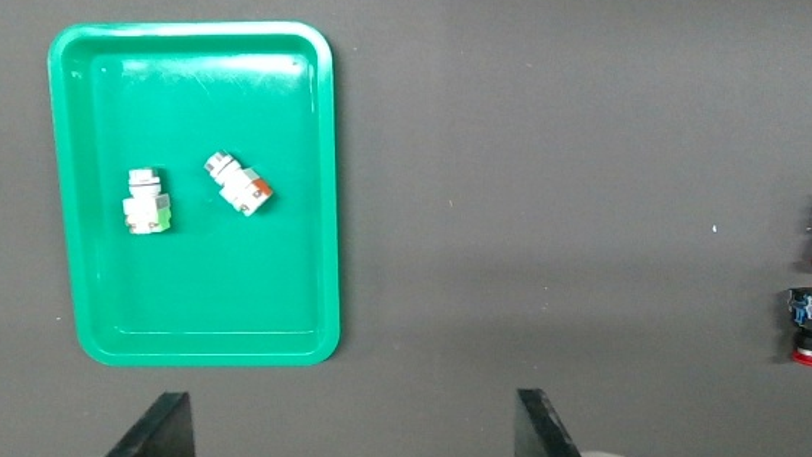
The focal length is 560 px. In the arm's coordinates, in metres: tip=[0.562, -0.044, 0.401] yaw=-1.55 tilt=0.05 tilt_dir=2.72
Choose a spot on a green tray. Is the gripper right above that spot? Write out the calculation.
Green tray: pixel (228, 289)
Where the gripper would land: (389, 225)
Offset right in the picture ≈ -0.167 m
Offset up in the picture ≈ -0.065 m
Picture right, in the arm's axes = (cos(yaw), sin(yaw)) = (cos(-1.55), sin(-1.55)) = (0.021, -1.000)
Picture up, in the arm's axes = (-sin(yaw), cos(yaw)) = (1.000, 0.021)
Move = offset right × picture right + offset up × picture up = -0.167 × (0.021, -1.000) + (-0.065) × (1.000, 0.021) = (-0.069, 0.166) m
Target = tip + move = (0.562, -0.044) + (-0.069, 0.166) = (0.493, 0.122) m
Distance to move = √((-0.069)² + 0.166²) = 0.180 m
Lined up (within 0.02 m)? 0.180 ≥ 0.02, so no
